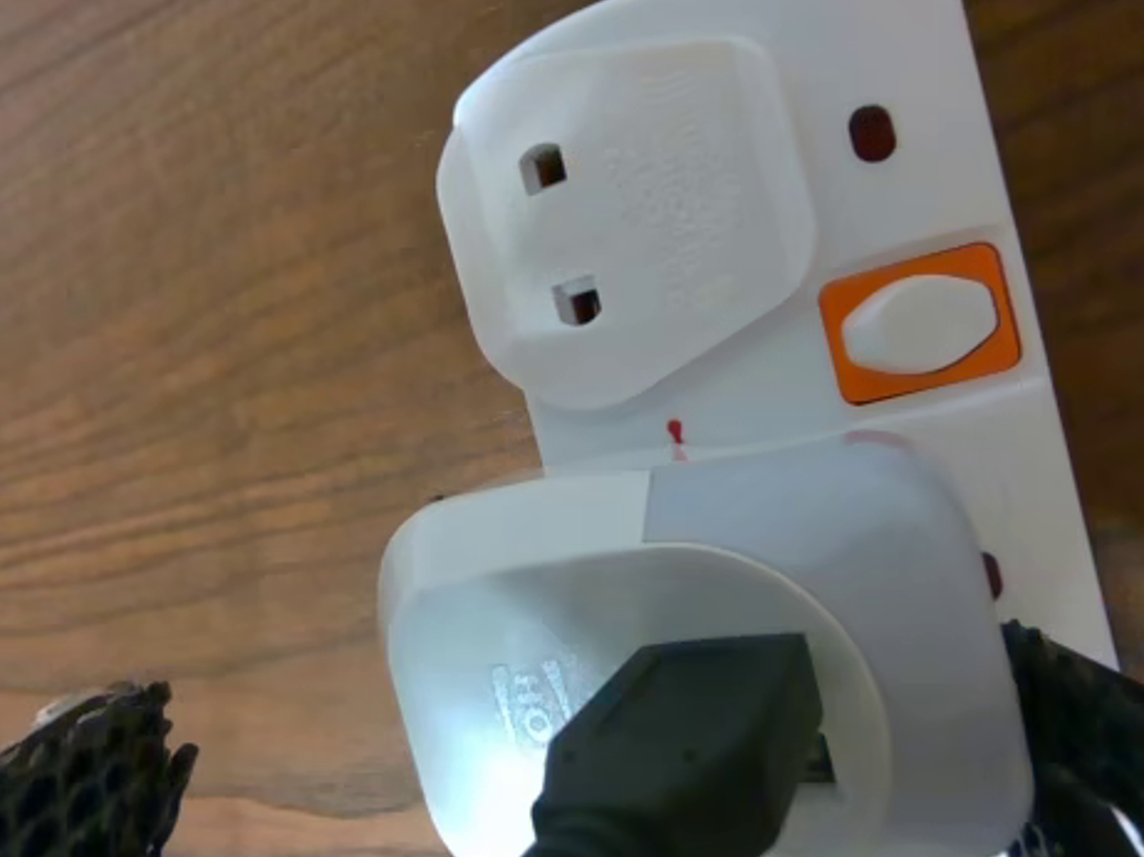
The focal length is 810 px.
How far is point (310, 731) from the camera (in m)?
0.178
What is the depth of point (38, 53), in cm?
18.3
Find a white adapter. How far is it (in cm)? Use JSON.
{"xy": [731, 226], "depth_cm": 9.8}
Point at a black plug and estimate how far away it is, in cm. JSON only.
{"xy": [682, 754], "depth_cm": 5.3}
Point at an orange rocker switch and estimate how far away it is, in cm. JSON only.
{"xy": [919, 320], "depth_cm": 9.5}
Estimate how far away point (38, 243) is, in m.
0.192
